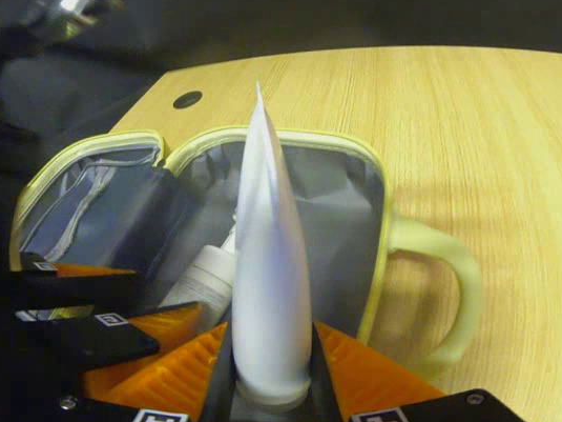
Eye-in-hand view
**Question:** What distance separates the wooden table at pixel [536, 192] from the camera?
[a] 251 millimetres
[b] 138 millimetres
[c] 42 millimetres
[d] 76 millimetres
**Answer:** [a] 251 millimetres

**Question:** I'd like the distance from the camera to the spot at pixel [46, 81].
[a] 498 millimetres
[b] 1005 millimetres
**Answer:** [a] 498 millimetres

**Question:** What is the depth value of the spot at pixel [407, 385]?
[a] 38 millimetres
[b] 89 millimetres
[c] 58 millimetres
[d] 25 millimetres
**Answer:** [b] 89 millimetres

